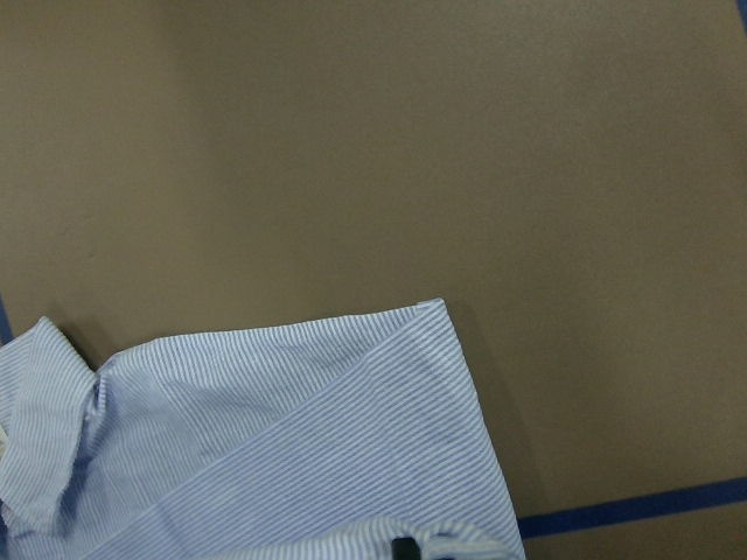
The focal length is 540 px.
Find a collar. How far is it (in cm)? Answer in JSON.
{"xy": [48, 382], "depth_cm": 29.6}
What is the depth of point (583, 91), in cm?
22.2
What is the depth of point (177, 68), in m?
0.272
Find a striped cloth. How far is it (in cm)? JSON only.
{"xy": [208, 443], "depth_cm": 27.7}
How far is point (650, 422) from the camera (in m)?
0.223
